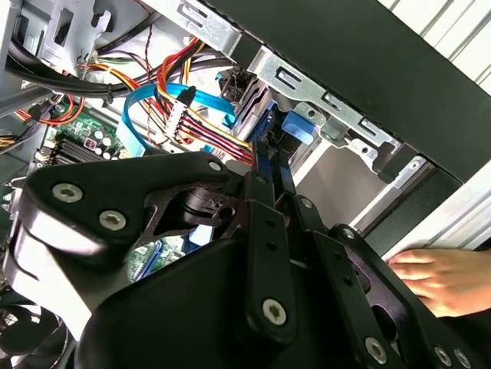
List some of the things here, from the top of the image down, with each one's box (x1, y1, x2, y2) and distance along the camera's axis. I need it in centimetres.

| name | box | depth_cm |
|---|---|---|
| black cable | [97, 12, 162, 55] | 26.3 |
| black cable | [5, 38, 231, 99] | 18.7 |
| black cable | [193, 46, 224, 59] | 21.9 |
| blue flat cable | [118, 84, 236, 156] | 12.9 |
| green circuit board | [53, 105, 124, 153] | 30.5 |
| black heat sink | [51, 137, 104, 165] | 31.1 |
| green circuit board | [127, 237, 184, 282] | 37.9 |
| blue flat cable | [137, 241, 163, 281] | 39.2 |
| black computer fan | [0, 288, 69, 369] | 31.9 |

